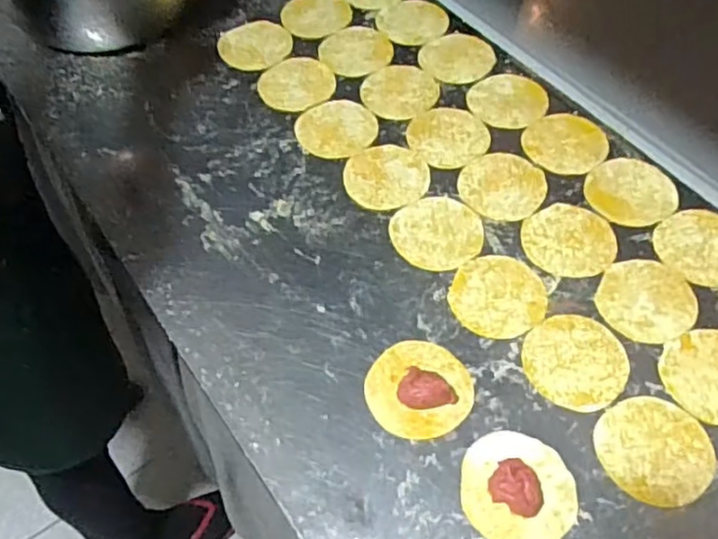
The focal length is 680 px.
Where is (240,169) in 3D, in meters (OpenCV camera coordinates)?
(-0.119, -0.100, 0.680)

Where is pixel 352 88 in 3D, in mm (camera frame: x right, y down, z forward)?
(-7, -198, 746)

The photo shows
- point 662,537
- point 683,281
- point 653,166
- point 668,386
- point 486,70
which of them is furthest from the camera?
point 486,70

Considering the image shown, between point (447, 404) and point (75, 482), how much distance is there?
2.254 ft

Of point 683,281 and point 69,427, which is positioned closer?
point 683,281

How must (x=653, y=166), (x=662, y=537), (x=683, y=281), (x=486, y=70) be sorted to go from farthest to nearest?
(x=486, y=70)
(x=653, y=166)
(x=683, y=281)
(x=662, y=537)

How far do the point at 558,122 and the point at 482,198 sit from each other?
5.25 inches

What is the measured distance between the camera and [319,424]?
1.741 ft

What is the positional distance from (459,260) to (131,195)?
319 millimetres

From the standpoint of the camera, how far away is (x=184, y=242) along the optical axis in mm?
625

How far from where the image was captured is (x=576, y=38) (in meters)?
0.798

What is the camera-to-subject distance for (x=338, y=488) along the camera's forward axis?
0.500m

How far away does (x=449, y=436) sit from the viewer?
52.3cm

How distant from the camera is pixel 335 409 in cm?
53.8

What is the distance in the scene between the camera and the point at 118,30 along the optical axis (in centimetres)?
75.2

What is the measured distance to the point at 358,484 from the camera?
1.649 ft

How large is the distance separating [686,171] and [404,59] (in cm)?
32.1

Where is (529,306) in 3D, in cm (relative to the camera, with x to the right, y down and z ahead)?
(14.7, 3.2, 59.0)

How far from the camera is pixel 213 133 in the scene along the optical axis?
709 mm

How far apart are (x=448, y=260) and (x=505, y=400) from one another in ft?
0.454

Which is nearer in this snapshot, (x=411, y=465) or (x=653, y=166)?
(x=411, y=465)

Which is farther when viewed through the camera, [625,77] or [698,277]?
[625,77]

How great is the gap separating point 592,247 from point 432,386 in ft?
0.703
